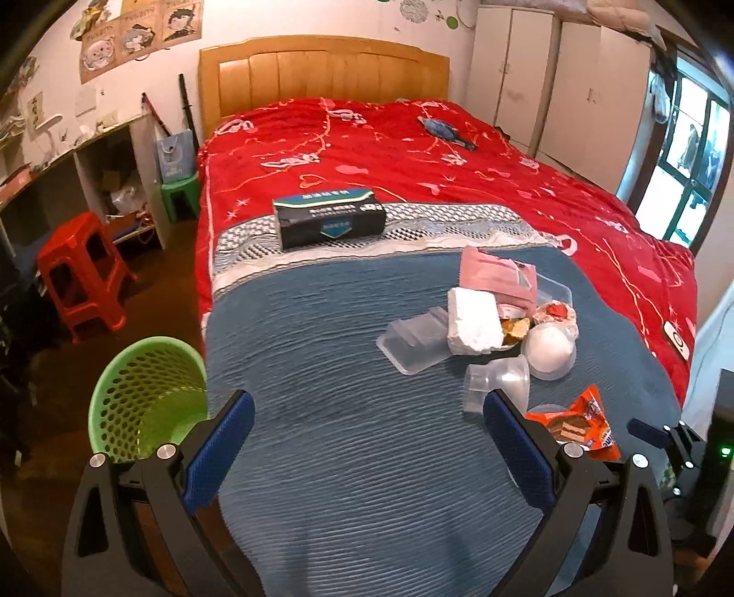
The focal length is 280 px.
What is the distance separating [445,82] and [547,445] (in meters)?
2.456

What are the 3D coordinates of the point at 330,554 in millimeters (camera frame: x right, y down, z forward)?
(-27, 180, 152)

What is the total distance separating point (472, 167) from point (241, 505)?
1069 mm

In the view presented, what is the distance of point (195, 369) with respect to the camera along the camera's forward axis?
405 mm

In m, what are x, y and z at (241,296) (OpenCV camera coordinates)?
(-0.169, -0.022, 0.359)

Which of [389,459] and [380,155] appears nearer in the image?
[389,459]

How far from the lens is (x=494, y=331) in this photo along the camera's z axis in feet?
0.867

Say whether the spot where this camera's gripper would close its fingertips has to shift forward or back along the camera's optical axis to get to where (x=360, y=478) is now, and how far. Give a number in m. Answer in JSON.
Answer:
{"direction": "forward", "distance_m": 0.067}

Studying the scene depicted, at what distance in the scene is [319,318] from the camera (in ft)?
1.042

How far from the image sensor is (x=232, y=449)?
0.278ft

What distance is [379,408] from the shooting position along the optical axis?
242mm

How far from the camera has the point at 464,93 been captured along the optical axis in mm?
1788

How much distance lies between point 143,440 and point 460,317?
2.073 ft

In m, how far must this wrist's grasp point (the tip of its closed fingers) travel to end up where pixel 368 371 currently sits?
0.141

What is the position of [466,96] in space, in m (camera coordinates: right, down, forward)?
(0.862, -1.850, 1.792)

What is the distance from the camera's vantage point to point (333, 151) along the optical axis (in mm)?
812

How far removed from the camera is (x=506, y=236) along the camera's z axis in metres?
0.510

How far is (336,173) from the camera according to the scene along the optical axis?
65.9 cm

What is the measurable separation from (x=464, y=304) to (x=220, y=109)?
1.740 m

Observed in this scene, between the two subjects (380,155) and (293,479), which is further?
(380,155)

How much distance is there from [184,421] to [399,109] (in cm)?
174.9

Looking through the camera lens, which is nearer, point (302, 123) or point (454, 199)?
point (454, 199)

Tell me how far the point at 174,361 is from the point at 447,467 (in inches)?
18.70

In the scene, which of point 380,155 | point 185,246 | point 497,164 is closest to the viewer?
point 380,155

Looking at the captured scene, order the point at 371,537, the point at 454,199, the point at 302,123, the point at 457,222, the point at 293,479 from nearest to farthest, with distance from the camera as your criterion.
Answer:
the point at 371,537 < the point at 293,479 < the point at 457,222 < the point at 454,199 < the point at 302,123

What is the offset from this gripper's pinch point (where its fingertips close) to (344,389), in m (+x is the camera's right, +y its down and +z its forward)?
(-0.020, 0.037, 0.127)

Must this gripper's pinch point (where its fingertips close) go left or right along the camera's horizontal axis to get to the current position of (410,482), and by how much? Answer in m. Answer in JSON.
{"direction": "right", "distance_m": 0.035}
